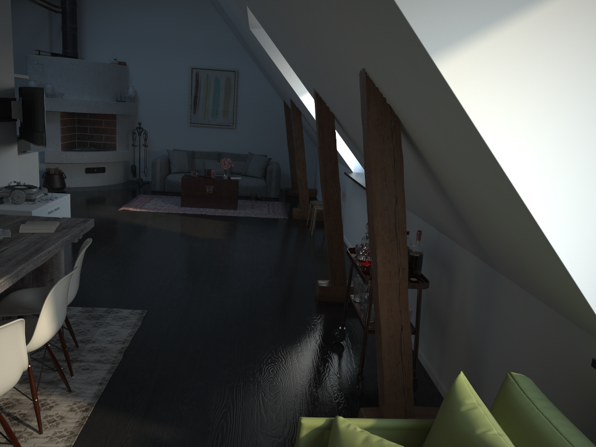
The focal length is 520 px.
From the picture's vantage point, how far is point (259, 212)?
27.7 feet

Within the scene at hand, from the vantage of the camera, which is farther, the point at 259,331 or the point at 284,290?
the point at 284,290

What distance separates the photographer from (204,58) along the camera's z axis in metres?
10.5

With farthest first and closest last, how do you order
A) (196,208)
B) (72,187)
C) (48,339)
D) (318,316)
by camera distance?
(72,187), (196,208), (318,316), (48,339)

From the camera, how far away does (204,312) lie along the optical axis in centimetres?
424

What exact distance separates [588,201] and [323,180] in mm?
2963

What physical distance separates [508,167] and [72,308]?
364 cm

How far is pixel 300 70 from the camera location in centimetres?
435

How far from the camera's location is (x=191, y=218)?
25.2 feet

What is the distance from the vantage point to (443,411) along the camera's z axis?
5.71 ft

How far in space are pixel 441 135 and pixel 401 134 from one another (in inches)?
23.7

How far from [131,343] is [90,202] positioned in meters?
5.29

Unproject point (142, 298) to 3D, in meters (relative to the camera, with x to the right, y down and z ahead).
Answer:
(-1.34, 0.65, 4.46)

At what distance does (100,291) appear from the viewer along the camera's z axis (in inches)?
178

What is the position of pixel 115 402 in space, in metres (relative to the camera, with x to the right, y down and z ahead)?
(-1.03, 1.01, 2.90)

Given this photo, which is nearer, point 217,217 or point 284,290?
point 284,290

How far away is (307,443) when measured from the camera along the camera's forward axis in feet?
6.01

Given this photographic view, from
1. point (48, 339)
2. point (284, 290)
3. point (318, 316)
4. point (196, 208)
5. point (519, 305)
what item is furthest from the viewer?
point (196, 208)

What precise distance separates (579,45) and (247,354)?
2.78 m

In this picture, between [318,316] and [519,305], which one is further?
[318,316]

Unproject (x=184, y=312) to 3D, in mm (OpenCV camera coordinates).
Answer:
(-928, 729, 4209)

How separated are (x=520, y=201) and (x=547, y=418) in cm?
67

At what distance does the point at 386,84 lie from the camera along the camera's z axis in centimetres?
209
